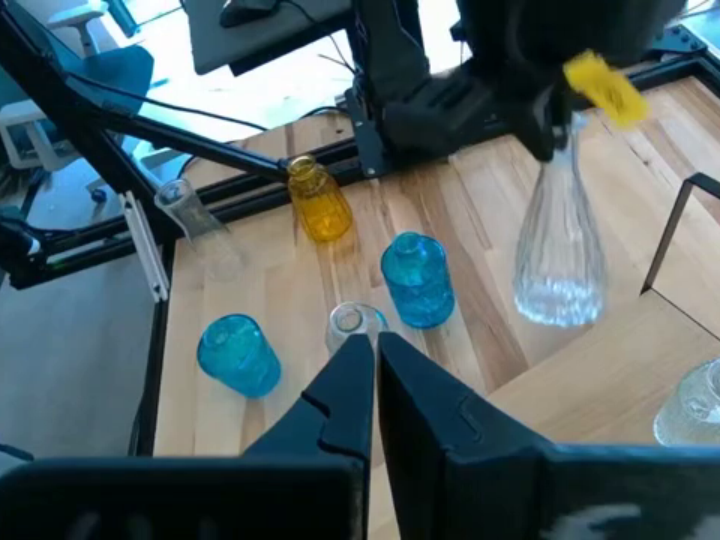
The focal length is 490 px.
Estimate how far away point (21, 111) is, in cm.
166.2
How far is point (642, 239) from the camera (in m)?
0.50
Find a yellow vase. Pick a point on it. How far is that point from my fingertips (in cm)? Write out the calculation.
Where the fingertips would meet: pixel (373, 352), depth: about 10.9 cm
Yellow vase: pixel (321, 207), depth: about 59.4 cm
Forward = object depth - fingertip depth = 59.4 - 10.9 = 48.5 cm
Right of the fingertips: about -1.6 cm
Down from the fingertips: about -9.4 cm
Straight-line distance = sqrt(forward^2 + right^2 + down^2) = sqrt(48.5^2 + (-1.6)^2 + (-9.4)^2) = 49.4 cm
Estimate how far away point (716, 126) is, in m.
0.55
